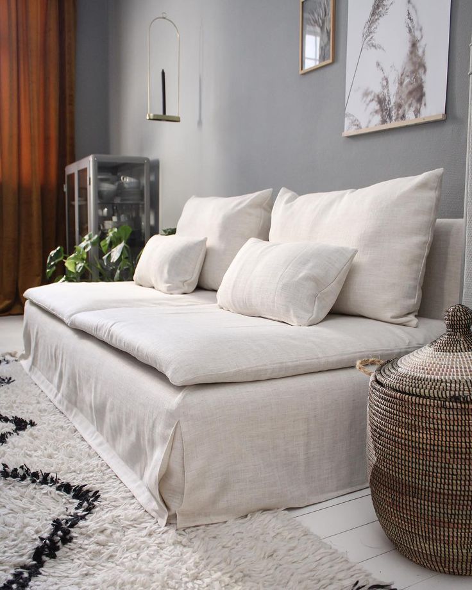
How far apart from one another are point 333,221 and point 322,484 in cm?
94

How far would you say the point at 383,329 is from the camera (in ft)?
5.85

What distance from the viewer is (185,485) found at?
138 cm

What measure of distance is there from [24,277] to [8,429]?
3.07 metres

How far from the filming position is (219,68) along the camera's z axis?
3453mm

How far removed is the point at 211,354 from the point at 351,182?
1.33 m

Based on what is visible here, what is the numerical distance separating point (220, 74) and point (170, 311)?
187 cm

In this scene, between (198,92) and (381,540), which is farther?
(198,92)

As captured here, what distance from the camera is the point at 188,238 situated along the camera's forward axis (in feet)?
9.61

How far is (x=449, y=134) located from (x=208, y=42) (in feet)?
6.75

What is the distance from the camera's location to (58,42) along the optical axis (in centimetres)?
493

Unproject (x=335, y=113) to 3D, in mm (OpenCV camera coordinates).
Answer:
(440, -800, 2562)

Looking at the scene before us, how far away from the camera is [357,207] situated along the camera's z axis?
2.00m

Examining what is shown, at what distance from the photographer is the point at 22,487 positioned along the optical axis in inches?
64.0

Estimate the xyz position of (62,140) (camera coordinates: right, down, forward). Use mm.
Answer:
(-1517, -1354, 5074)

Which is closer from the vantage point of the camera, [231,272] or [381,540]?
[381,540]

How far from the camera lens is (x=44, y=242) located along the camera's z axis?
5055 millimetres

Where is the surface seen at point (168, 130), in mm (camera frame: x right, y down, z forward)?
(-483, -1175, 4145)

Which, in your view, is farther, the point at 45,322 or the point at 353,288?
the point at 45,322

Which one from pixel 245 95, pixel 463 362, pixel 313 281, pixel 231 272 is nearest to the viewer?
pixel 463 362

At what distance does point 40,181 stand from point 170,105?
4.95 feet

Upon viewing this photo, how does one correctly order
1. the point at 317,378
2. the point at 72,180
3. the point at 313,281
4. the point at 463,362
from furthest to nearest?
the point at 72,180 → the point at 313,281 → the point at 317,378 → the point at 463,362

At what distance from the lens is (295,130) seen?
2.84 meters
